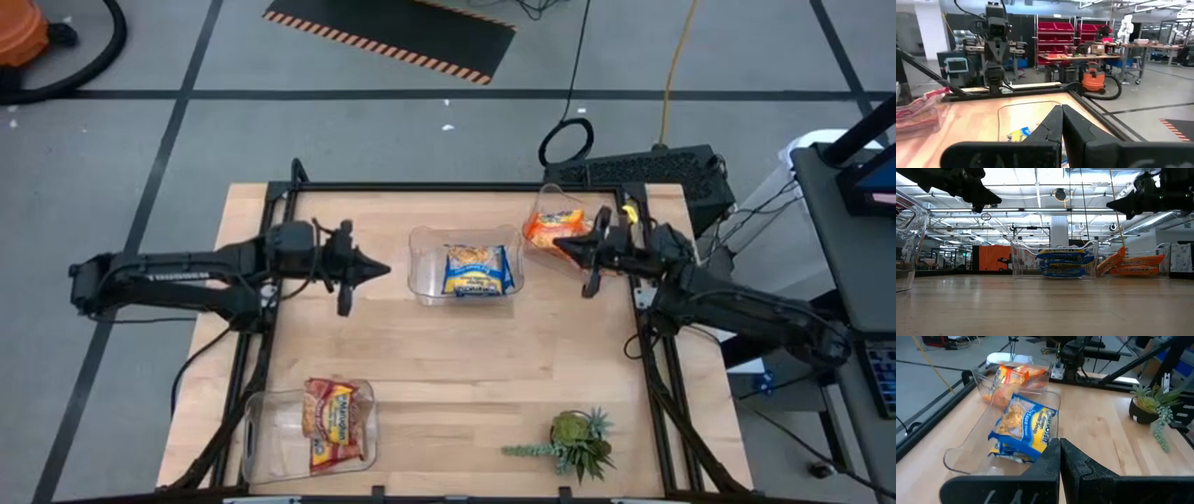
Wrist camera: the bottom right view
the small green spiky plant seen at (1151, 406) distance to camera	443 millimetres.
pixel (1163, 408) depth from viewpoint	448 millimetres.
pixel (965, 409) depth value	471 millimetres.
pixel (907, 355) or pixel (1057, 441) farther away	Pixel (907, 355).
